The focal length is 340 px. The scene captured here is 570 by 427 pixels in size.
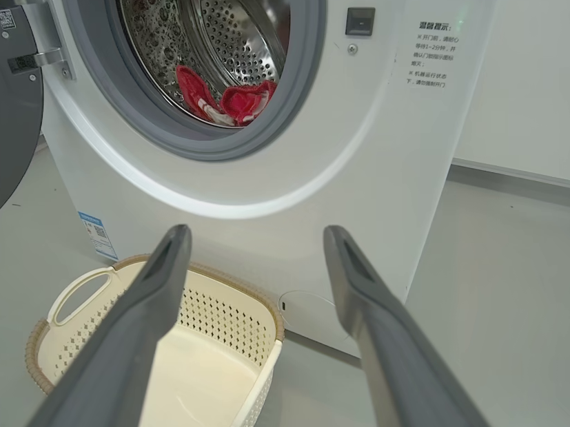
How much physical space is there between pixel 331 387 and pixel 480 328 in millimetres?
265

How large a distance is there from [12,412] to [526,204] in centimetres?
104.9

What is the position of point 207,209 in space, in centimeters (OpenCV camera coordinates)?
(-10.0, -0.5, 43.1)

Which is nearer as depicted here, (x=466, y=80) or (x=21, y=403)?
(x=466, y=80)

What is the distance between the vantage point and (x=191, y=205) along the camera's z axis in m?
0.439

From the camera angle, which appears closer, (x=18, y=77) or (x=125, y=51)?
(x=18, y=77)

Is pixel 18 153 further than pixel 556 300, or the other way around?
pixel 556 300

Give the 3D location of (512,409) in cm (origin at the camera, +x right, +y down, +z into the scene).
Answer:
(29.1, 25.3, 47.3)

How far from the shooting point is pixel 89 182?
49.2 cm

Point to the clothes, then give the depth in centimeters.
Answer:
[244,101], 43.7 centimeters

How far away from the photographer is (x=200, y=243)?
466mm

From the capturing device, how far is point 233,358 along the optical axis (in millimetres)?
491

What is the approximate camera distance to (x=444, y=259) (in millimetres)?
689

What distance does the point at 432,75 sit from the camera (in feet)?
0.816

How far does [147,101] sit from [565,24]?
0.726 metres

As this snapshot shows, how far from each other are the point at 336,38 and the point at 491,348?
0.506 meters

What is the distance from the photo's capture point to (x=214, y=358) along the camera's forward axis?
1.619 ft

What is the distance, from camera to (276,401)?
0.456 m
